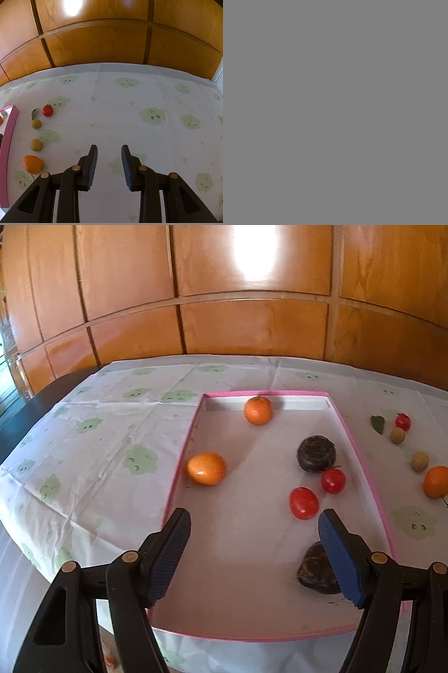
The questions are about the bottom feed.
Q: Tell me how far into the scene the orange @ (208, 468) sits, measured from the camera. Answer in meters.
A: About 0.218 meters.
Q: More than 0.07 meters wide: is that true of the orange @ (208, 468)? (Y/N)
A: N.
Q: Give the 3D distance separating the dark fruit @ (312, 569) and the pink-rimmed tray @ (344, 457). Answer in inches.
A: About 6.0 inches.
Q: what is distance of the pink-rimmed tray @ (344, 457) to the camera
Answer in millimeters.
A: About 258 millimeters.
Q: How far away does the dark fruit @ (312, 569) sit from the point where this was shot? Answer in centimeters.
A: About 14.6 centimeters.
